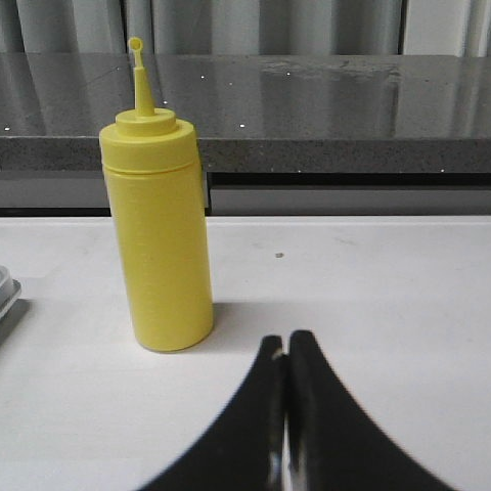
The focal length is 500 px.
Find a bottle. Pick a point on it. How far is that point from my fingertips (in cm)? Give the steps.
Where the fingertips would meet: pixel (300, 371), depth ≈ 11.7 cm
Bottle: pixel (150, 158), depth ≈ 30.9 cm
Ahead = object depth − fingertip depth = 30.9 − 11.7 = 19.2 cm
Right of the fingertips ≈ -8.6 cm
Down from the fingertips ≈ -7.8 cm
Total distance = √(ahead² + right² + down²) = √(19.2² + (-8.6)² + (-7.8)²) = 22.4 cm
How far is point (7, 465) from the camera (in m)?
0.293
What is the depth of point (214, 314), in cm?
42.2
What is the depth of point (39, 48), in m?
1.093
